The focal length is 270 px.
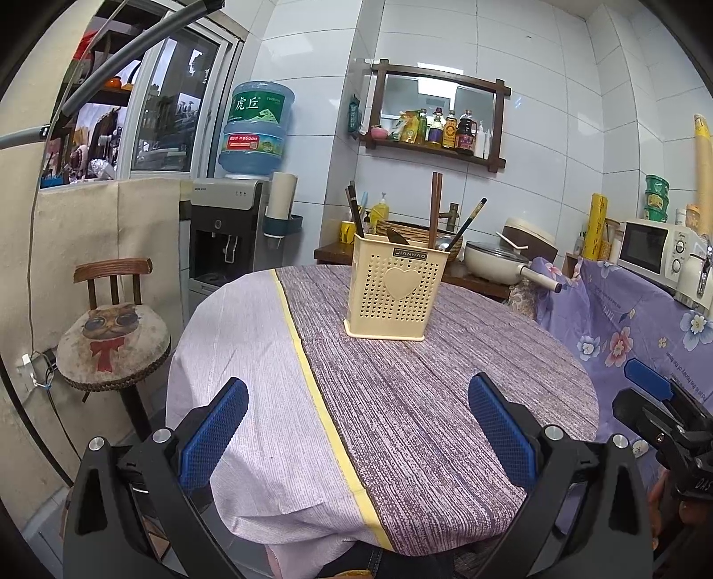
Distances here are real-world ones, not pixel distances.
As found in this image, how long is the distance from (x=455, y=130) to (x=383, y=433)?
1.366 metres

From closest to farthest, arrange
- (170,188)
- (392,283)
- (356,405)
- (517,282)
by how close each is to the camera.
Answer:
1. (356,405)
2. (392,283)
3. (170,188)
4. (517,282)

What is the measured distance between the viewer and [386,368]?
0.354m

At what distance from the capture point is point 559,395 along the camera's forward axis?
316mm

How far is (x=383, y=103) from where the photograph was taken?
1201 mm

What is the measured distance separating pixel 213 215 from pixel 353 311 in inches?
30.06

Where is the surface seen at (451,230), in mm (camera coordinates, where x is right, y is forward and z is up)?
(461, 1253, 338)

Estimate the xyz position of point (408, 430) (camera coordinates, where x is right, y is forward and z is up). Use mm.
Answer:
(51, 249, -132)

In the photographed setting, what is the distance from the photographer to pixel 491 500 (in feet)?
0.540

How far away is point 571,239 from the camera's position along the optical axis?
1173 millimetres

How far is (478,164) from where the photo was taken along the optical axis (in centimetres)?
119.6

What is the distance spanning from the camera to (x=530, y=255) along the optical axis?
1039 millimetres

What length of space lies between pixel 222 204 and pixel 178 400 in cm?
77.4

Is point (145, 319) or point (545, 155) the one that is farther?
point (545, 155)

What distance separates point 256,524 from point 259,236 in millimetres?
911

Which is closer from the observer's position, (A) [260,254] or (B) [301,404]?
(B) [301,404]

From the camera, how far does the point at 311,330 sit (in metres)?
0.418
